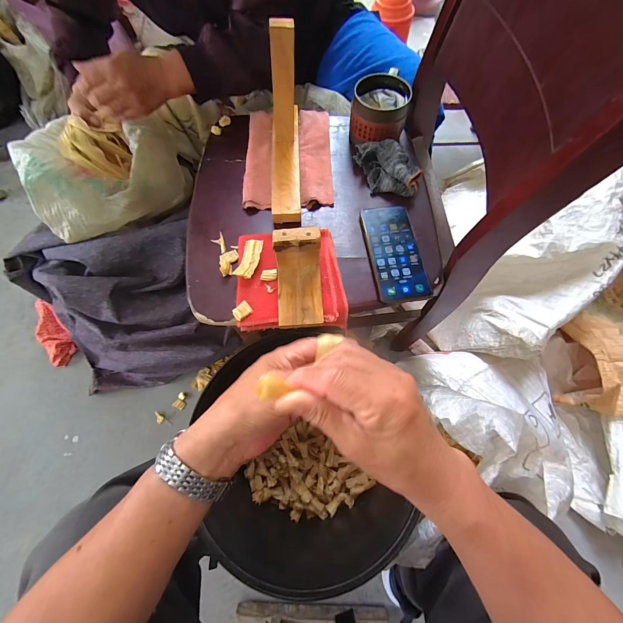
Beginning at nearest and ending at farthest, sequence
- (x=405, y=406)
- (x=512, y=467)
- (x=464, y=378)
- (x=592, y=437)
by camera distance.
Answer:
1. (x=405, y=406)
2. (x=512, y=467)
3. (x=464, y=378)
4. (x=592, y=437)

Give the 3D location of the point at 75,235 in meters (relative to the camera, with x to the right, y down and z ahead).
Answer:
(-0.420, -0.134, 0.503)

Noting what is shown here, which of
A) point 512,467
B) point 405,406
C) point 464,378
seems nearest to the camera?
point 405,406

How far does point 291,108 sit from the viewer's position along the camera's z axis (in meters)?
0.449

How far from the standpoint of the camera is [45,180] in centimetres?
45.1

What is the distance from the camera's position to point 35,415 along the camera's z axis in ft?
2.477

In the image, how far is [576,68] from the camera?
252 mm

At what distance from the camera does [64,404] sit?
0.773 m

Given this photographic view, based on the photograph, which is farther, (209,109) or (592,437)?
(592,437)

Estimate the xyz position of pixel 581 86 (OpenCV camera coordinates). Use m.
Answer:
(0.233, -0.194, 0.245)

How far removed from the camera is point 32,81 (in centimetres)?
114.4

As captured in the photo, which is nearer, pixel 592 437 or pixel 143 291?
pixel 143 291

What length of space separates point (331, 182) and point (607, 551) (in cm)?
101.9

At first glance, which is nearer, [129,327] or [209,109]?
[129,327]

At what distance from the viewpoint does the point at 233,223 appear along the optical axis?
46.4cm

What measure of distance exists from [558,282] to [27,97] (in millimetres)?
2023

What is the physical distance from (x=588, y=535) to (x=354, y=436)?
87.9cm

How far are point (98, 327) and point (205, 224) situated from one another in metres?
0.296

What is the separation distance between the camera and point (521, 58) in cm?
31.4

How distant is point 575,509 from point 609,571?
5.37 inches

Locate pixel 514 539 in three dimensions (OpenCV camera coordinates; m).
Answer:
(0.141, 0.158, 0.197)

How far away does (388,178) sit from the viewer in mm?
473

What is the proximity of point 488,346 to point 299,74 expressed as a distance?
831mm
